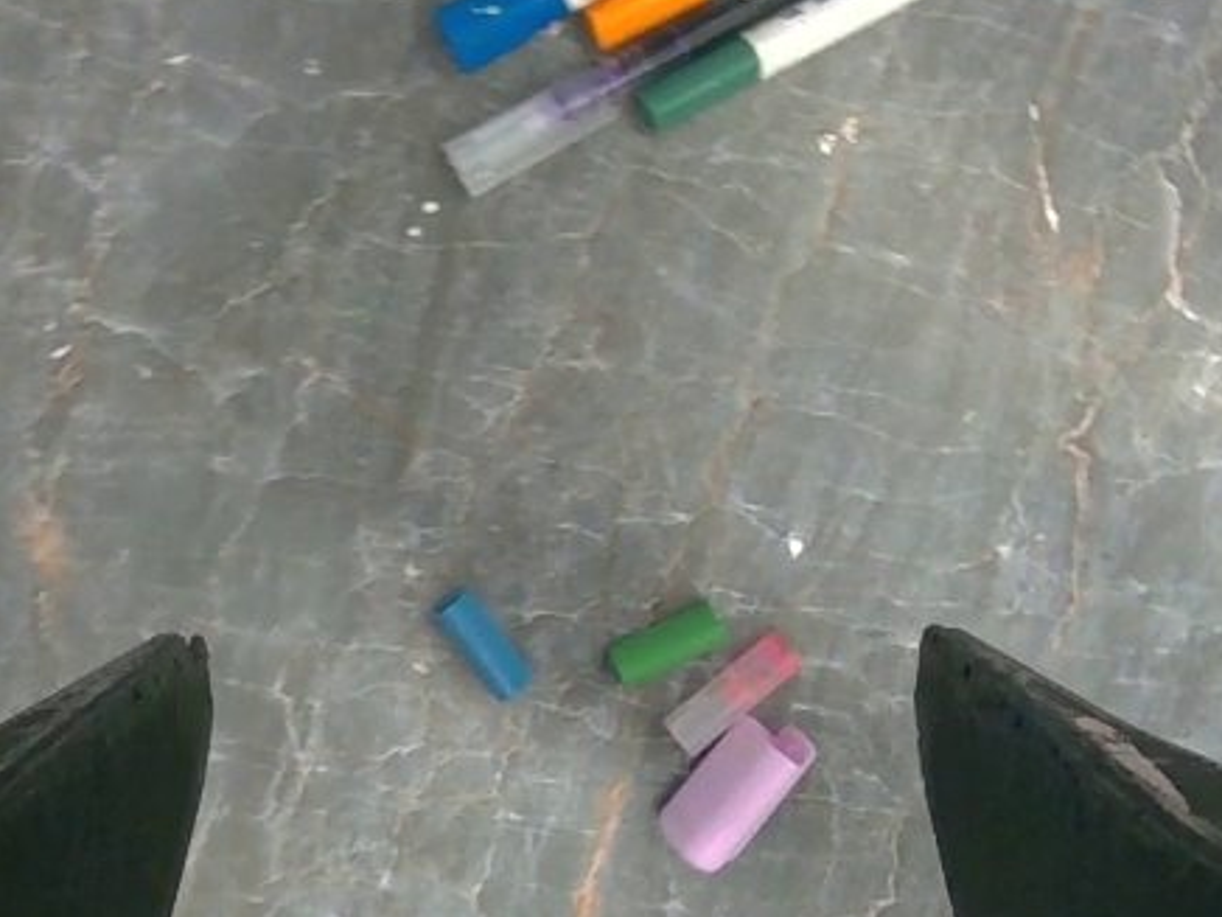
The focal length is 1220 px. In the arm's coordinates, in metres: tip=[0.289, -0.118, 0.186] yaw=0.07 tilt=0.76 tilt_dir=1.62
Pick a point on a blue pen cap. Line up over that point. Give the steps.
Blue pen cap: pixel (469, 626)
Going straight down, the gripper lands at: (553, 493)
Offset right in the image ≈ -0.023 m
Offset up in the image ≈ -0.034 m
Image right, in the arm's axes = (cos(yaw), sin(yaw)) = (cos(0.07), sin(0.07)) = (0.998, 0.070)
Image up, in the arm's axes = (-sin(yaw), cos(yaw)) = (-0.070, 0.998)
Move = offset right × image right + offset up × image up = -0.023 × (0.998, 0.070) + (-0.034) × (-0.070, 0.998) = (-0.021, -0.036) m
Goal = tip + move = (0.289, -0.118) + (-0.021, -0.036) = (0.268, -0.154) m
Length of the move = √((-0.021)² + (-0.036)²) = 0.042 m
Lined up already (within 0.02 m)? 0.042 ≥ 0.02, so no
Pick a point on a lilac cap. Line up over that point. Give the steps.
Lilac cap: pixel (732, 795)
Going straight down, the gripper lands at: (553, 493)
Offset right in the image ≈ 0.046 m
Offset up in the image ≈ -0.079 m
Image right, in the arm's axes = (cos(yaw), sin(yaw)) = (cos(0.07), sin(0.07)) = (0.998, 0.070)
Image up, in the arm's axes = (-sin(yaw), cos(yaw)) = (-0.070, 0.998)
Move = offset right × image right + offset up × image up = 0.046 × (0.998, 0.070) + (-0.079) × (-0.070, 0.998) = (0.051, -0.076) m
Goal = tip + move = (0.289, -0.118) + (0.051, -0.076) = (0.340, -0.194) m
Length of the move = √(0.051² + (-0.076)²) = 0.092 m
Lined up already (within 0.02 m)? 0.092 ≥ 0.02, so no
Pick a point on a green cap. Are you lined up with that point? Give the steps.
Green cap: pixel (716, 74)
Going straight down, the gripper lands at: (553, 493)
Offset right in the image ≈ 0.041 m
Offset up in the image ≈ 0.105 m
Image right, in the arm's axes = (cos(yaw), sin(yaw)) = (cos(0.07), sin(0.07)) = (0.998, 0.070)
Image up, in the arm's axes = (-sin(yaw), cos(yaw)) = (-0.070, 0.998)
Move = offset right × image right + offset up × image up = 0.041 × (0.998, 0.070) + 0.105 × (-0.070, 0.998) = (0.034, 0.108) m
Goal = tip + move = (0.289, -0.118) + (0.034, 0.108) = (0.323, -0.010) m
Length of the move = √(0.034² + 0.108²) = 0.113 m
Lined up (within 0.02 m)? 0.113 ≥ 0.02, so no
